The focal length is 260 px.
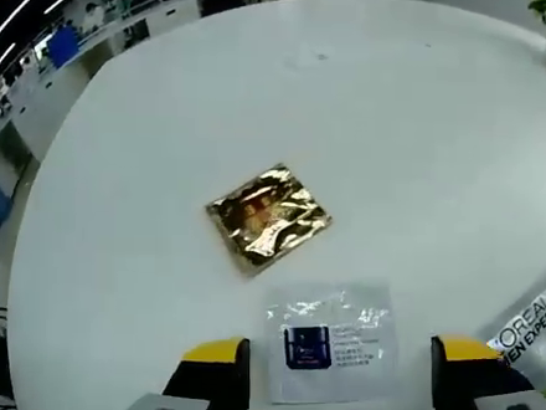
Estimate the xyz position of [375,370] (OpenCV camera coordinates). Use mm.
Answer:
(46, 80, 101)

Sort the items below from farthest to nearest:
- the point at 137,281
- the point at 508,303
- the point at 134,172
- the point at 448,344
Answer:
the point at 134,172, the point at 137,281, the point at 508,303, the point at 448,344

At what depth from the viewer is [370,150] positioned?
185 mm

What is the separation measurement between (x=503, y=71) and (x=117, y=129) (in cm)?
59.3

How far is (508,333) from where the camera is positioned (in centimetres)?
8.8

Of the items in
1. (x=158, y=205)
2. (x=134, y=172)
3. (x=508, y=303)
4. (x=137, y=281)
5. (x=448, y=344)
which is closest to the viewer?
(x=448, y=344)

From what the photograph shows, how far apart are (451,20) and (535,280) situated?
76.4 cm

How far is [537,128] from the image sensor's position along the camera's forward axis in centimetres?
18.4

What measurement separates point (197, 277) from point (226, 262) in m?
0.020

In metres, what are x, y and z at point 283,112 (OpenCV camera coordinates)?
(0.007, -0.084, 0.230)

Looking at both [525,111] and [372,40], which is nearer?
[525,111]

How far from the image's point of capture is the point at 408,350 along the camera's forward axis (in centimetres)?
10.2

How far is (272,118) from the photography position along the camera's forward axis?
226 mm

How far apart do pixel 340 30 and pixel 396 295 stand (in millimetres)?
439

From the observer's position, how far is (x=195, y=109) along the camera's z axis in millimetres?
261

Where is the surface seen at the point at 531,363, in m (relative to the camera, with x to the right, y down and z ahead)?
(0.138, 0.088, 0.070)

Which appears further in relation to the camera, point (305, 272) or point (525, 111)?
point (525, 111)

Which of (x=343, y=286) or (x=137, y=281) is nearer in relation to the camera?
(x=343, y=286)

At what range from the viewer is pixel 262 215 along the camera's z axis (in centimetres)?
16.6

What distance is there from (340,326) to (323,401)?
40 millimetres

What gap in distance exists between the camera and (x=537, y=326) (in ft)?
0.269

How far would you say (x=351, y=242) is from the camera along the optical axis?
0.144m

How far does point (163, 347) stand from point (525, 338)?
0.212 meters
